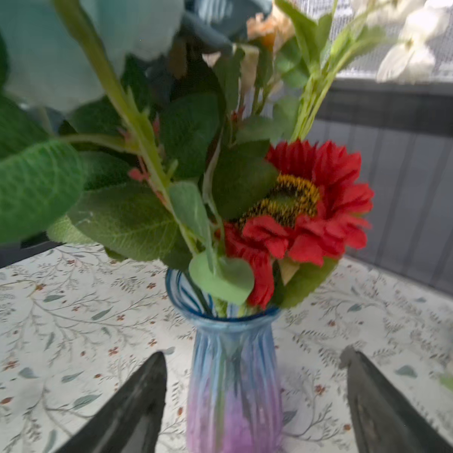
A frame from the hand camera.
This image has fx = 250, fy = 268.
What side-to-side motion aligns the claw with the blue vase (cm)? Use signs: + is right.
-2.8
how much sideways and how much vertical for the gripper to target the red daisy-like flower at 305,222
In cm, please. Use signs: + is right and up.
(+2.4, +3.2)
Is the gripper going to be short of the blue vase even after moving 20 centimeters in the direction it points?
no
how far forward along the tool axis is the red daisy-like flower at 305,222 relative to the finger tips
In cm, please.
4.7
